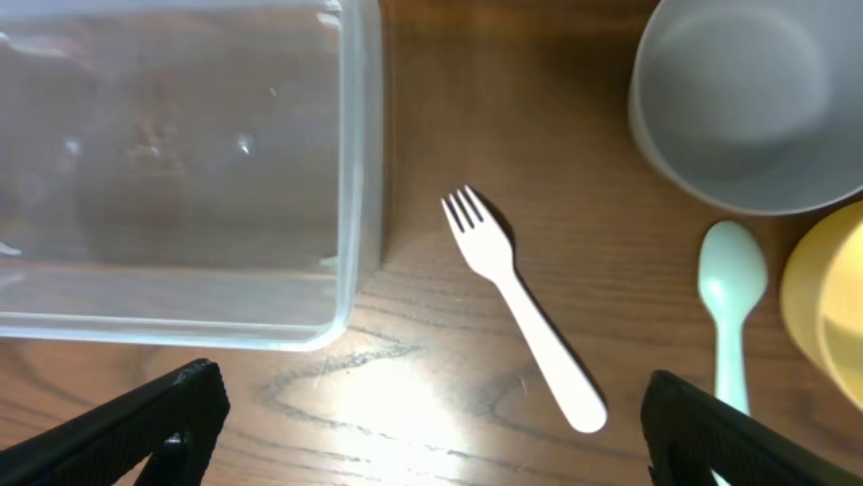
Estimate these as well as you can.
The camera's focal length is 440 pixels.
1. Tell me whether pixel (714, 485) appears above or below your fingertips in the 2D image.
In the 2D image, pixel (714, 485) is below the fingertips.
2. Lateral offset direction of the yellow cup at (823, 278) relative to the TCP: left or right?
Going by the photo, right.
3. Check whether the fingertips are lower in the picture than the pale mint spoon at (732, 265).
Yes.
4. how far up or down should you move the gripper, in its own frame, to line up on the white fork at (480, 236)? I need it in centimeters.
For the arm to point straight at the white fork at (480, 236), its up/down shift in the gripper's own frame is 3.0 cm down.
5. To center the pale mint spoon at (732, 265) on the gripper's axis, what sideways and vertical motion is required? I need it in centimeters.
The gripper should go 16.2 cm right and 3.7 cm down.
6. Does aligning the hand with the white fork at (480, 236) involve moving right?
Yes
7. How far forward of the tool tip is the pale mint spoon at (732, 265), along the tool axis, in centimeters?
Still 13.5 cm.
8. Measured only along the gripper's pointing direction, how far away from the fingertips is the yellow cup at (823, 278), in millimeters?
I'd say 99 mm.
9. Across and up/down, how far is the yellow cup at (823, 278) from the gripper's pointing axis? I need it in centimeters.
To center the yellow cup at (823, 278) on the tool axis, the gripper moves 17.7 cm right and 2.5 cm down.
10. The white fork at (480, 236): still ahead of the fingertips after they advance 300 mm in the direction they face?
No
